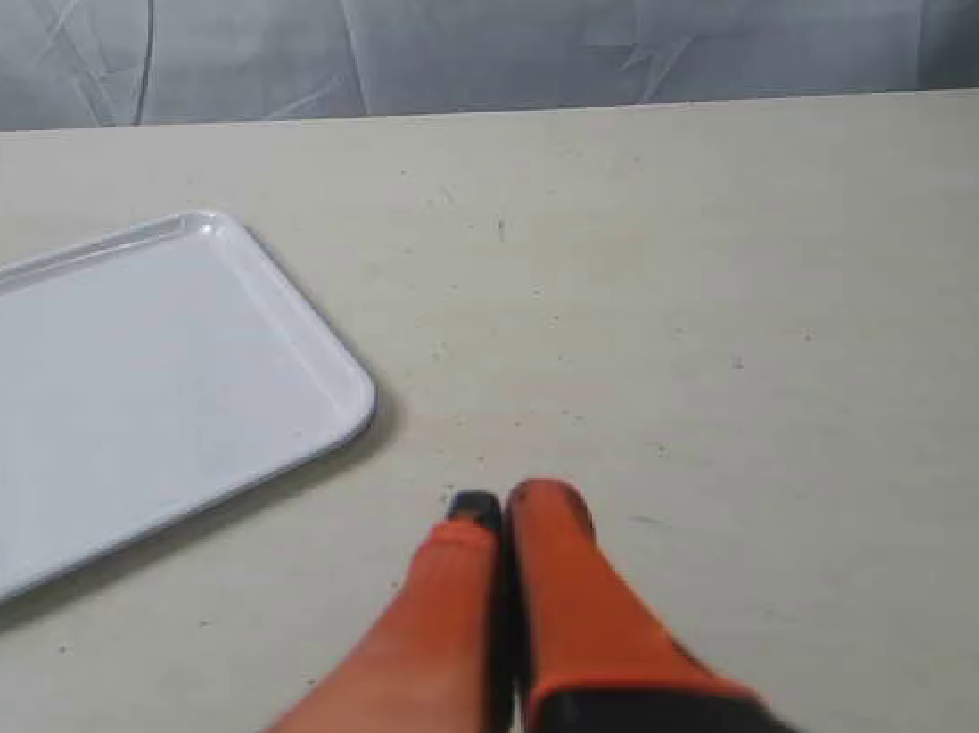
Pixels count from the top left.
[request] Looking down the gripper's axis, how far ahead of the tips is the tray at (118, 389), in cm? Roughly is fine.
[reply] 29 centimetres
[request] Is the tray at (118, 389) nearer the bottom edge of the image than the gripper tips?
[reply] no
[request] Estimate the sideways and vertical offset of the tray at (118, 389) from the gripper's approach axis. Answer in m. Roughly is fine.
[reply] left: 0.18 metres, down: 0.11 metres
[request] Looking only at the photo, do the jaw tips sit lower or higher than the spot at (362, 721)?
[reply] higher
